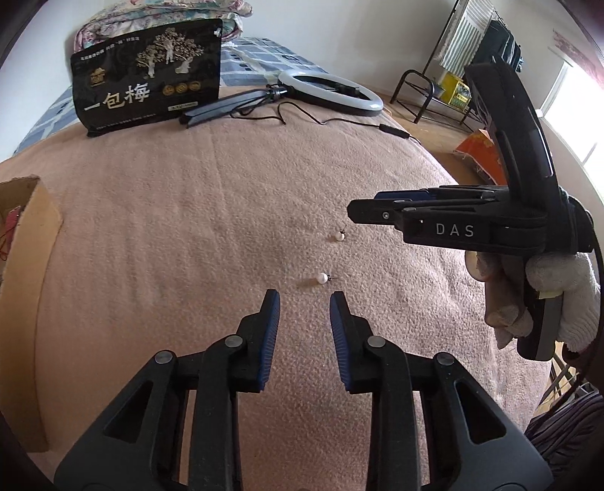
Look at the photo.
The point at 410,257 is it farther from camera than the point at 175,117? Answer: No
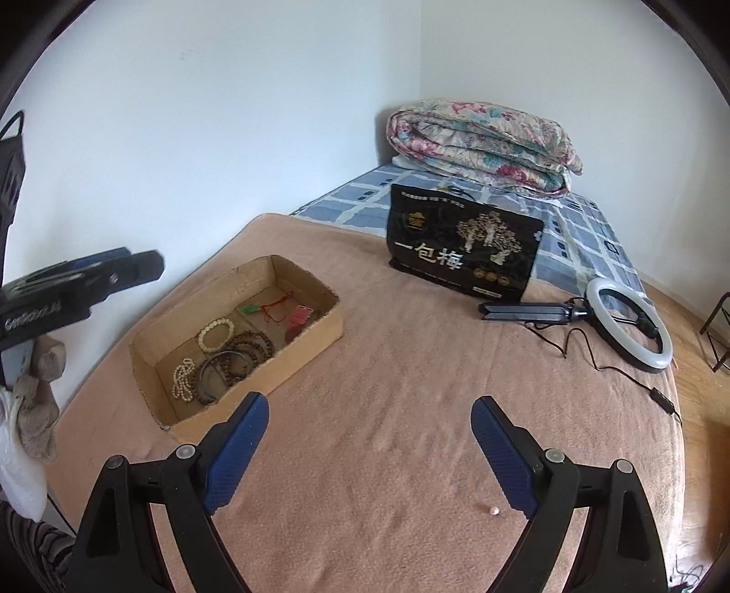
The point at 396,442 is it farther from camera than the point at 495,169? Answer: No
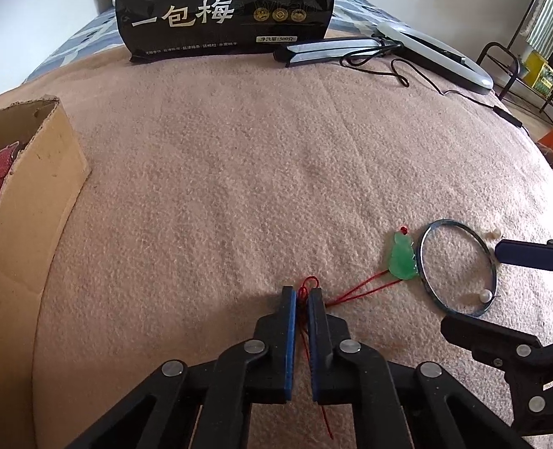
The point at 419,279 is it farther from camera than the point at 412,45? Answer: No
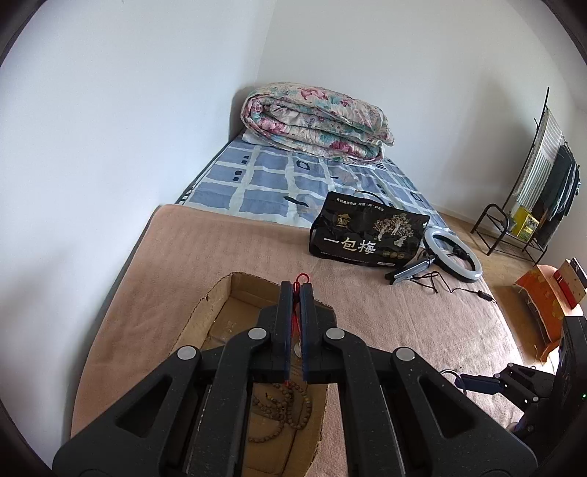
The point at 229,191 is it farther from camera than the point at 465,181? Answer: No
